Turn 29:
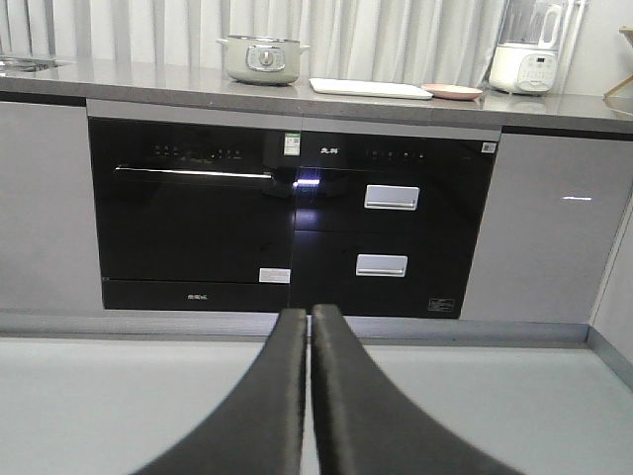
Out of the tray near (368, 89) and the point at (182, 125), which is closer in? point at (182, 125)
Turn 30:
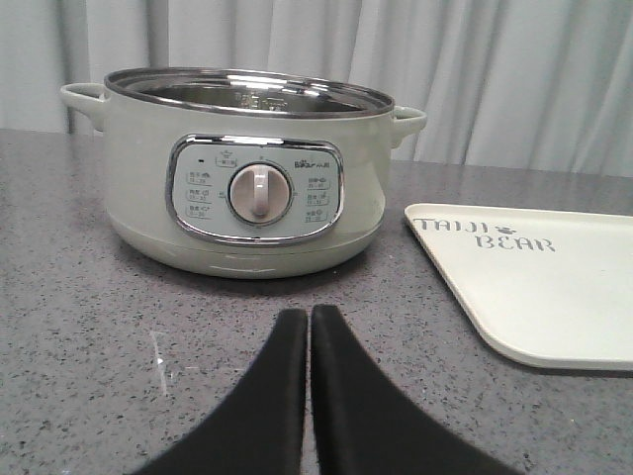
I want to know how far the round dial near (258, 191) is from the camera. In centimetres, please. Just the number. 31
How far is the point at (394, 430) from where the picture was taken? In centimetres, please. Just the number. 7
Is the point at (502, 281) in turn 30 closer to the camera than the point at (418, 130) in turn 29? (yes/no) Yes
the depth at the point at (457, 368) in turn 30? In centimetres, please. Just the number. 30
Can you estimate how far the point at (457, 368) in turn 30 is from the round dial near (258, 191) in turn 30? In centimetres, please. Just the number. 16
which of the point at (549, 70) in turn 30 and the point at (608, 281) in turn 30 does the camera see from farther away point at (549, 70) in turn 30
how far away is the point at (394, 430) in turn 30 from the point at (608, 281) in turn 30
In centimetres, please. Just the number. 43
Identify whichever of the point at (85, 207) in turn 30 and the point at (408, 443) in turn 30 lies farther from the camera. point at (85, 207) in turn 30
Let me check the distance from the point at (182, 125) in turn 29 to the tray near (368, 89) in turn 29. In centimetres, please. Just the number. 62
